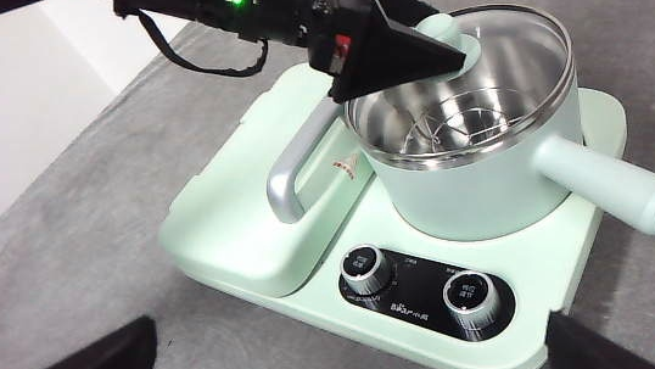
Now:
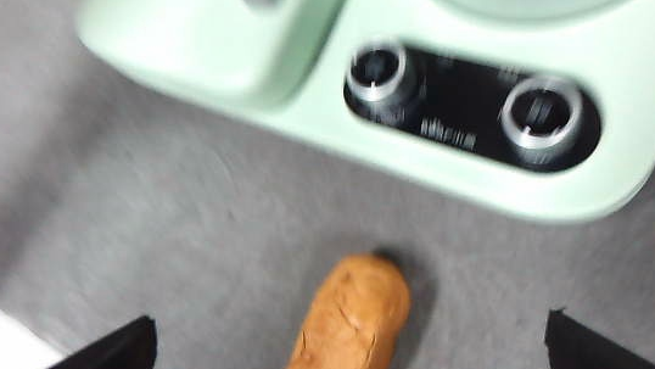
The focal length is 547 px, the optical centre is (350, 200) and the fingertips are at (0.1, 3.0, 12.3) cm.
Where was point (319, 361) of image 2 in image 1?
out of view
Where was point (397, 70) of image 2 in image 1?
[375, 263]
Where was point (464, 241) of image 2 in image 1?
out of view
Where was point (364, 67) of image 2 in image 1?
[353, 264]
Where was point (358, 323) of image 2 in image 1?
out of view
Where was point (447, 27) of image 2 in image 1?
[412, 240]
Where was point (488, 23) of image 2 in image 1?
[440, 238]
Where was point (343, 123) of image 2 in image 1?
[335, 304]
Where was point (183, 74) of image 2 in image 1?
[227, 266]
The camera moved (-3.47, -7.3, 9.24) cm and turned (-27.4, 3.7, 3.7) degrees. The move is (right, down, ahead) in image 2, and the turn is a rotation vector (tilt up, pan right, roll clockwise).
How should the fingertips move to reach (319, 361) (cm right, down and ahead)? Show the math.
Same point in image 1: out of view, so can't triangulate
Depth by eye: about 28.3 cm
Right of the camera = (x - centre x) * depth / focal length = (319 - 350) * 28.3 / 547 = -1.6 cm
Down from the camera = (y - centre y) * depth / focal length = (361 - 200) * 28.3 / 547 = 8.3 cm
From the fingertips = (right, down, depth) - fingertips = (-1.6, 8.3, 28.3) - (0.1, 3.0, 12.3) = (-1.7, 5.3, 16.0) cm
Between the fingers? no
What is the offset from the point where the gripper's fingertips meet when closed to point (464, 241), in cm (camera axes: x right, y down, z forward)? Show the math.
Same point in image 1: out of view, so can't triangulate
Depth by eye: about 31.6 cm
Right of the camera = (x - centre x) * depth / focal length = (464 - 350) * 31.6 / 547 = 6.6 cm
Down from the camera = (y - centre y) * depth / focal length = (241 - 200) * 31.6 / 547 = 2.4 cm
From the fingertips = (right, down, depth) - fingertips = (6.6, 2.4, 31.6) - (0.1, 3.0, 12.3) = (6.5, -0.6, 19.3) cm
Between the fingers? no
